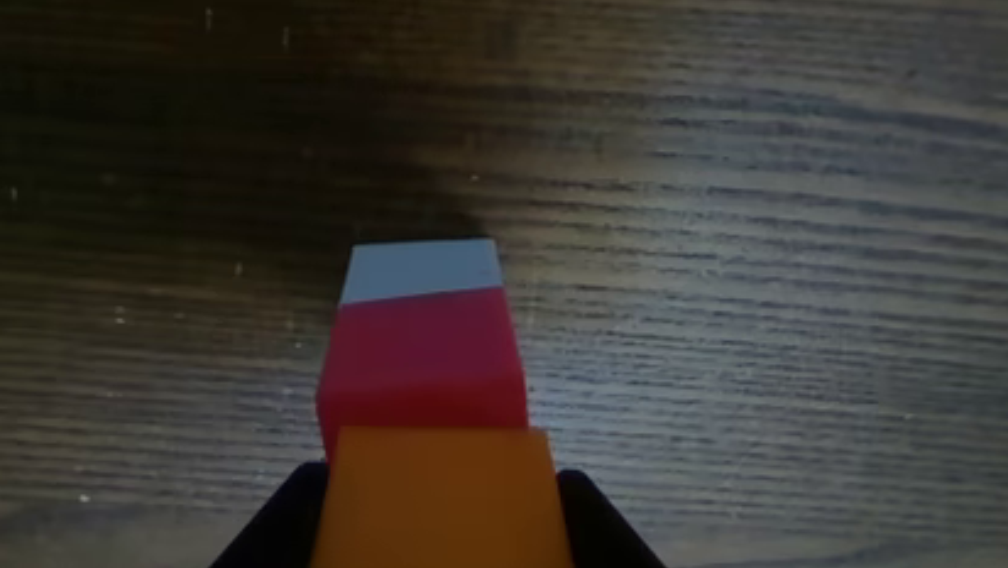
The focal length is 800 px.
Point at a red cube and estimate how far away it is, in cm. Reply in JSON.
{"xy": [419, 368], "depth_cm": 10.3}
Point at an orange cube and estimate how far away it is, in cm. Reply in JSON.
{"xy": [439, 561], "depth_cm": 7.8}
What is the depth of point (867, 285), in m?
0.15
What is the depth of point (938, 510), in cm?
16.5
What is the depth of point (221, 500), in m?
0.16
